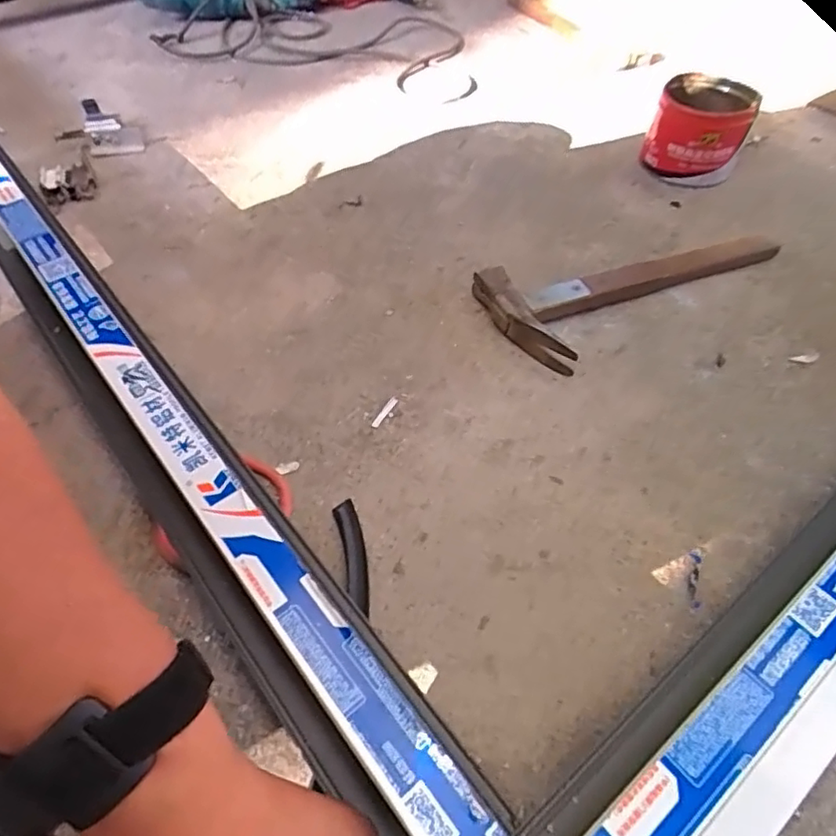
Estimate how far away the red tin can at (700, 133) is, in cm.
75.0
